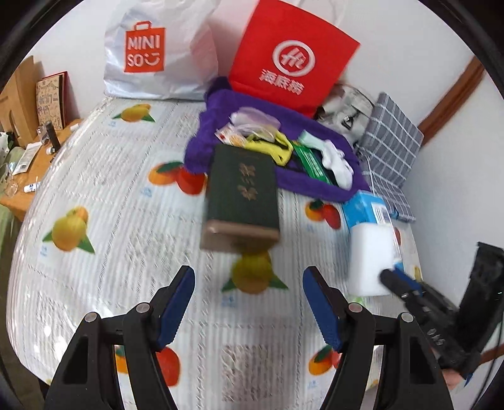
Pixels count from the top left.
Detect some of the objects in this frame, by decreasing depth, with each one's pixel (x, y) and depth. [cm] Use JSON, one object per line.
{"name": "gray plaid box", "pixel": [388, 148], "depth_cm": 39.9}
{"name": "green packet", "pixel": [310, 163], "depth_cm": 35.9}
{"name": "purple towel", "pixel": [221, 101], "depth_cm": 32.0}
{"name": "yellow cloth", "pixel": [281, 155], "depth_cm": 31.0}
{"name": "blue carton", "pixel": [364, 206], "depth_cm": 29.0}
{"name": "dark green box", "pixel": [241, 215], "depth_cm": 19.0}

